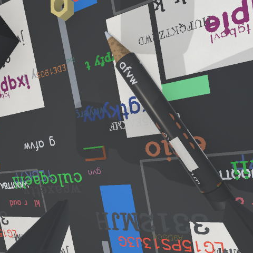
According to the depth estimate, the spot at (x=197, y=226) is 154 millimetres from the camera.
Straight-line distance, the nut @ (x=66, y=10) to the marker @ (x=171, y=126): 121 millimetres.
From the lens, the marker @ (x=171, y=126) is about 135 millimetres away.
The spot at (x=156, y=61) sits 149 millimetres from the camera.
